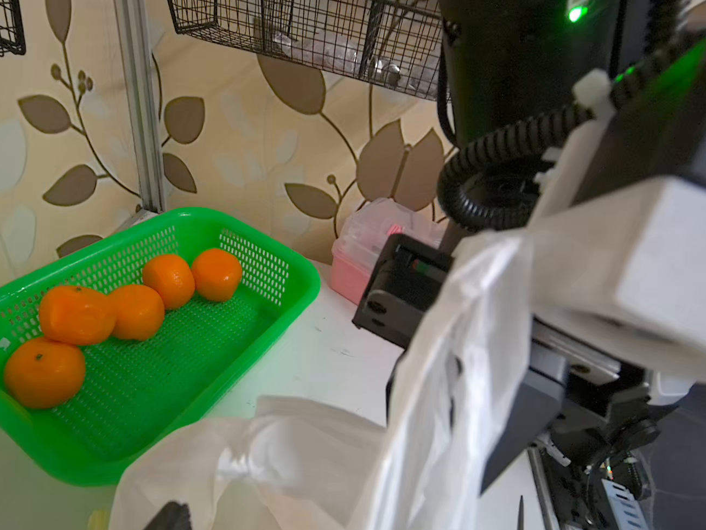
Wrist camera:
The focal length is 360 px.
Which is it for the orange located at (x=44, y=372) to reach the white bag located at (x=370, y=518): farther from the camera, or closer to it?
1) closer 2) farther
1
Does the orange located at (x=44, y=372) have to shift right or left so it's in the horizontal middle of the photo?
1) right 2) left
1
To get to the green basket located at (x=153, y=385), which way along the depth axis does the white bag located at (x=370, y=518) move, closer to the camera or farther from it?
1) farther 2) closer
1
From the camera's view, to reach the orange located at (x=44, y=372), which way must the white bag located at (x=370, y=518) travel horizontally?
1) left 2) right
1
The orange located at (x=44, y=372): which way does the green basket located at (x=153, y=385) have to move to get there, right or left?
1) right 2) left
2
